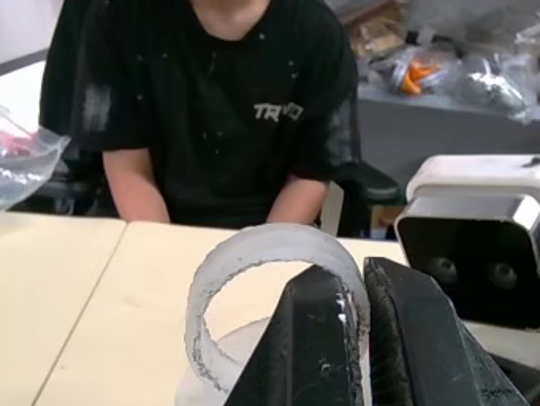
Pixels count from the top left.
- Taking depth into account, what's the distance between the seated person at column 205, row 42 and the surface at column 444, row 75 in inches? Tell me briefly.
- Somewhere around 28.0 in.
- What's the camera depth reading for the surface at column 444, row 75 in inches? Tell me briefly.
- Close to 55.8 in.
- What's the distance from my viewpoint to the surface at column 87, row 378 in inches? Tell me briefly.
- 16.0 in, roughly.
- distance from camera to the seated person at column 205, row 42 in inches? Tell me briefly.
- 35.6 in or so.
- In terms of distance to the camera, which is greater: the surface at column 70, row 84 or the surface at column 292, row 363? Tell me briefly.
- I'd go with the surface at column 70, row 84.
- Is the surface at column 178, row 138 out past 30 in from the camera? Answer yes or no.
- yes
